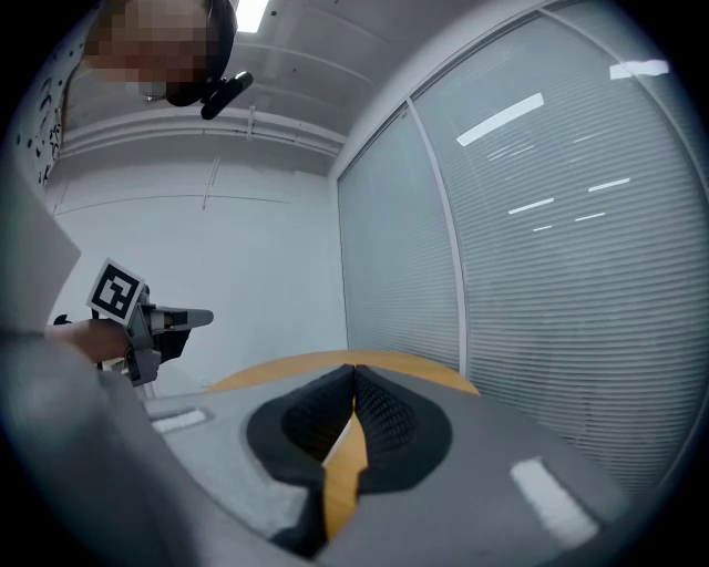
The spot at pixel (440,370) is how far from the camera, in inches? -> 23.8 inches
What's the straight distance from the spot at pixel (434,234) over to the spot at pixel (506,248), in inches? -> 14.2 inches
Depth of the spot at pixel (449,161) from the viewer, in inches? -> 27.0 inches
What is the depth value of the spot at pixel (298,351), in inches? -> 59.1 inches
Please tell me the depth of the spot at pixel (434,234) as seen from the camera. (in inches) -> 31.7 inches
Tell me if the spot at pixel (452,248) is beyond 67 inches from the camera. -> No
